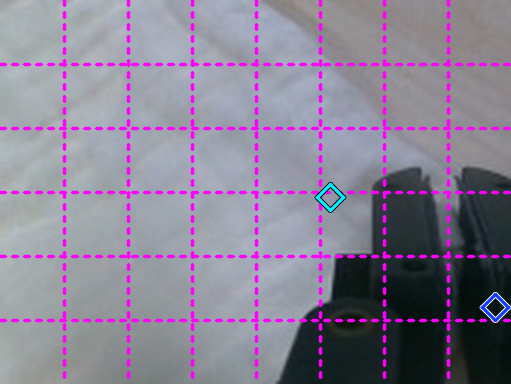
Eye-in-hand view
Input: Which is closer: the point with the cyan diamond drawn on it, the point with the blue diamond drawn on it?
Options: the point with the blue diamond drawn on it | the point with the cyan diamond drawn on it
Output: the point with the blue diamond drawn on it
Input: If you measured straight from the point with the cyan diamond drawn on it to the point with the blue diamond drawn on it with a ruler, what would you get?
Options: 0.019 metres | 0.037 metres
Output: 0.037 metres
